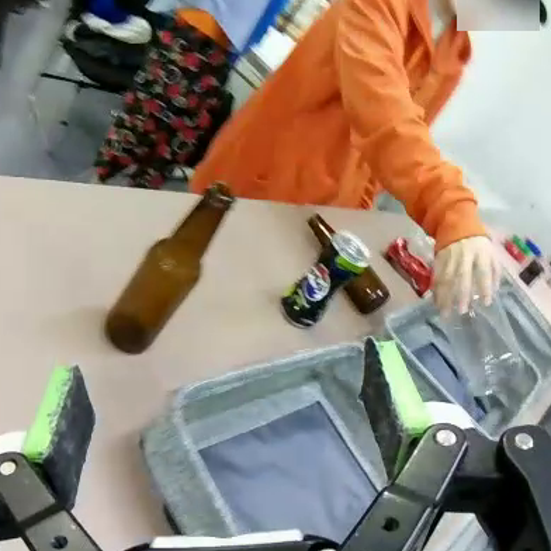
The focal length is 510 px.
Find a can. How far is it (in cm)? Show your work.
Position in the image: (342, 260)
Edges: (288, 319), (360, 240)
Span in pixels = √((360 - 288)² + (319 - 240)²) = 107 px
Real span ≈ 13.7 cm
Depth = focal length × real span / span in pixels = 510 × 13.7 / 107 = 65.3 cm
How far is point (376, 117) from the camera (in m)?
0.756
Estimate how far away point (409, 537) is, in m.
0.068
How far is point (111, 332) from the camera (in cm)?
47.4
